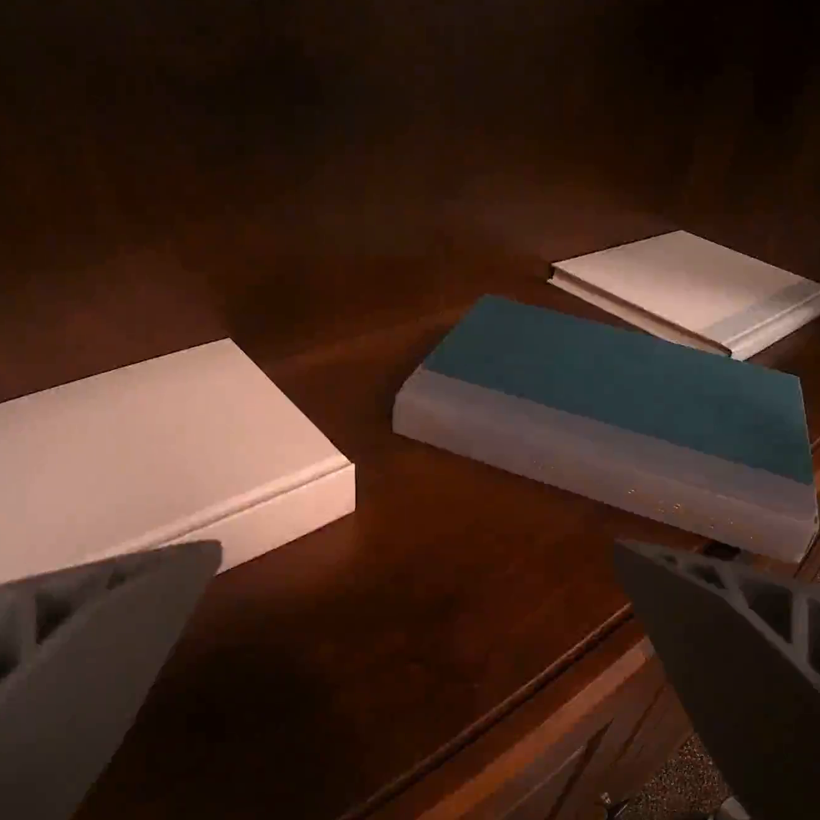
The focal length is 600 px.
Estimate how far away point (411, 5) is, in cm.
36.8
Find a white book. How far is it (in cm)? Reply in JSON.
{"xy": [683, 287], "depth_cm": 55.7}
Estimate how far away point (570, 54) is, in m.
0.47
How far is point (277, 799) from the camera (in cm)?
20.2
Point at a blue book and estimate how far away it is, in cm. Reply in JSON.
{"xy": [672, 433], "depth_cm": 34.7}
